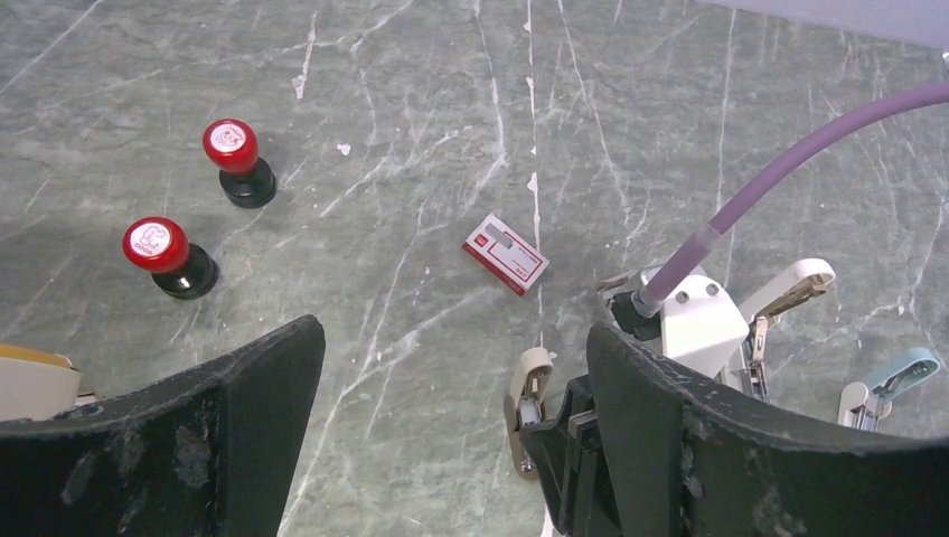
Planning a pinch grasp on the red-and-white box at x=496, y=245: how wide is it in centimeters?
around 4.0 cm
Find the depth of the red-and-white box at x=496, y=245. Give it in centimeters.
around 42.0 cm
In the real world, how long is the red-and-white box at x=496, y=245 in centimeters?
around 6.9 cm
